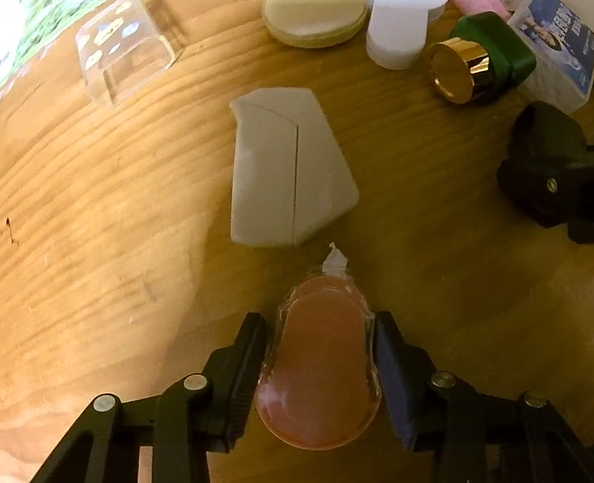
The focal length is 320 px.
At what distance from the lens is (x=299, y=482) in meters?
0.118

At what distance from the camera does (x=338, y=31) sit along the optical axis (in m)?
0.125

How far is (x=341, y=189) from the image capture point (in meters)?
0.109

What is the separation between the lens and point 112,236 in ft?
0.445

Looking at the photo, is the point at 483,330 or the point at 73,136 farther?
the point at 73,136

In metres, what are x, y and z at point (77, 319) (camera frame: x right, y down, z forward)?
(-0.116, 0.041, 0.133)

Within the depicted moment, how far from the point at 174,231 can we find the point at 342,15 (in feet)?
0.423

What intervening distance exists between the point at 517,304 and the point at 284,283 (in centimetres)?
10.9

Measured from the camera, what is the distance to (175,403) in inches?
2.69

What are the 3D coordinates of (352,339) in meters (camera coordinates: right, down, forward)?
(0.019, 0.034, 0.106)

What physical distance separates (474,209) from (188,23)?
187 millimetres

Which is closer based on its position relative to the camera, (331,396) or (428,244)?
(331,396)

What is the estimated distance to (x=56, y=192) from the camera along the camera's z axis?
0.466ft

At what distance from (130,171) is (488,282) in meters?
0.177

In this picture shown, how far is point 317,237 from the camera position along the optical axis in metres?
0.129

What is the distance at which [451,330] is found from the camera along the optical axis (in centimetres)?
12.2

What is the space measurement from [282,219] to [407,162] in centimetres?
6.5

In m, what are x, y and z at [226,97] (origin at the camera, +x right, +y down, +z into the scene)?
(-0.035, -0.069, 0.139)

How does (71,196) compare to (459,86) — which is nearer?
(459,86)

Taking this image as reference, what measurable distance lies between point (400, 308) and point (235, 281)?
0.229 feet

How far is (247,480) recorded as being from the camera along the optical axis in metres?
0.119
